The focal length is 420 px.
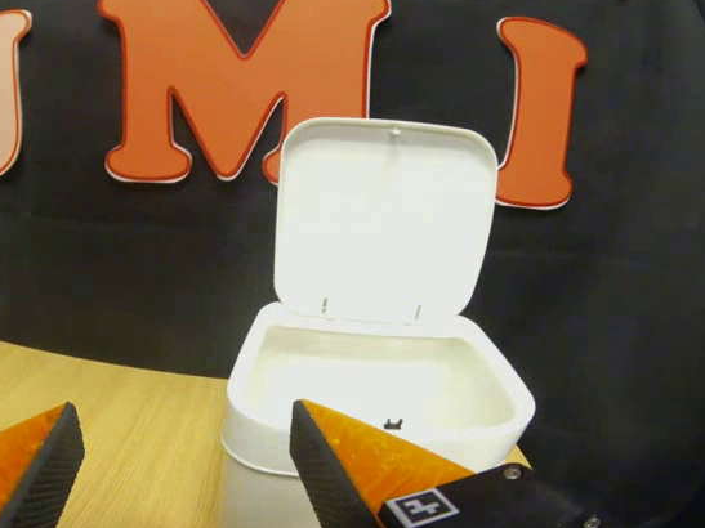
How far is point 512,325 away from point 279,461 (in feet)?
1.670

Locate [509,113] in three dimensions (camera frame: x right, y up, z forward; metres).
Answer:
(0.233, 0.210, 0.501)

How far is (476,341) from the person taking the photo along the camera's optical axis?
34.6 centimetres

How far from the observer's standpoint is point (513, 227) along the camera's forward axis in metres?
0.563

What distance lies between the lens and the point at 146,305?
551 millimetres

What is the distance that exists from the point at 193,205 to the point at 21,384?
0.442 m

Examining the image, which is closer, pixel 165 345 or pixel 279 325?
pixel 279 325

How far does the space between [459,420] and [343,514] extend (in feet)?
0.870

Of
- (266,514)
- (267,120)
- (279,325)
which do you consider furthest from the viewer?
(267,120)

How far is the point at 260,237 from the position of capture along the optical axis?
1.727 feet

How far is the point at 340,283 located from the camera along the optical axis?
0.360 metres

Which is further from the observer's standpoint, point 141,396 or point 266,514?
point 141,396

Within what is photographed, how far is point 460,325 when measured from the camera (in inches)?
14.53

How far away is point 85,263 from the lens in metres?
0.509

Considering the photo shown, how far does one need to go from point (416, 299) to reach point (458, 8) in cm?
41.3

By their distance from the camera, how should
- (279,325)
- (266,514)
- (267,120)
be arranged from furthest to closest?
(267,120), (279,325), (266,514)

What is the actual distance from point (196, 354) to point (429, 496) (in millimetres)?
579

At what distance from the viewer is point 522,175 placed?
53.6cm

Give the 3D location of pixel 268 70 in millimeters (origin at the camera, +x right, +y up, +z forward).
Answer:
(-82, 259, 435)

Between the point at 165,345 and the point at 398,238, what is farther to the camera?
the point at 165,345

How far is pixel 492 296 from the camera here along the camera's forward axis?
0.607 metres

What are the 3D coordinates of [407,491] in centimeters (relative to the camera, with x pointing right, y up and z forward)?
(2.3, -6.9, 9.9)

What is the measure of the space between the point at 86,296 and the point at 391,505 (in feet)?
2.002
